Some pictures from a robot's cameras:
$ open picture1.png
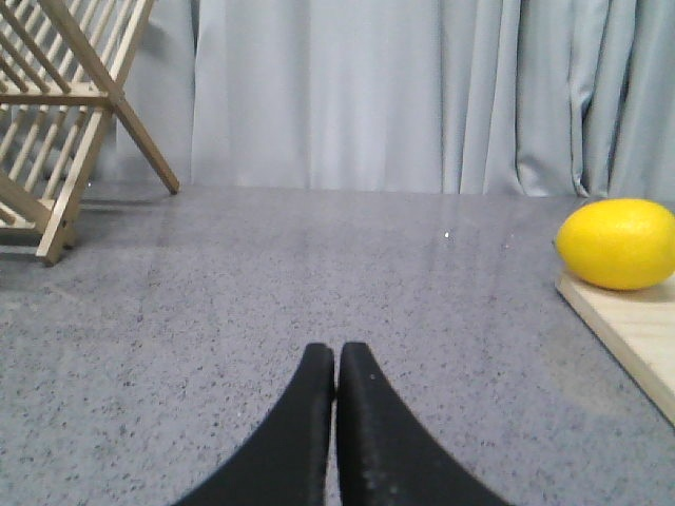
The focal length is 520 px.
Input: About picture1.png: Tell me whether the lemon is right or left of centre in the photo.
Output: right
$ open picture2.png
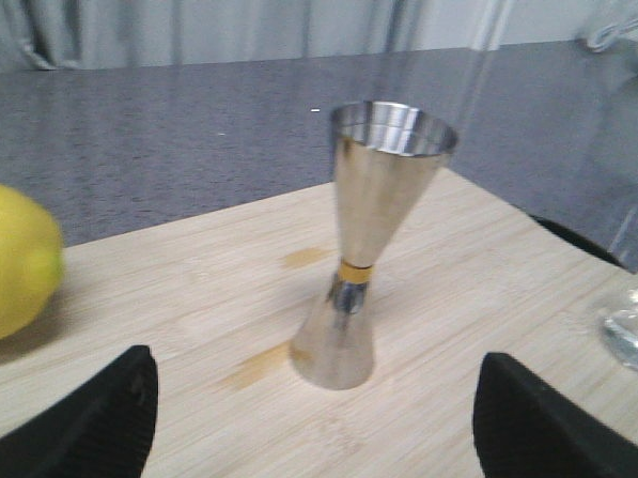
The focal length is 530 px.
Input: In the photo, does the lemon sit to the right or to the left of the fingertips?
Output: left
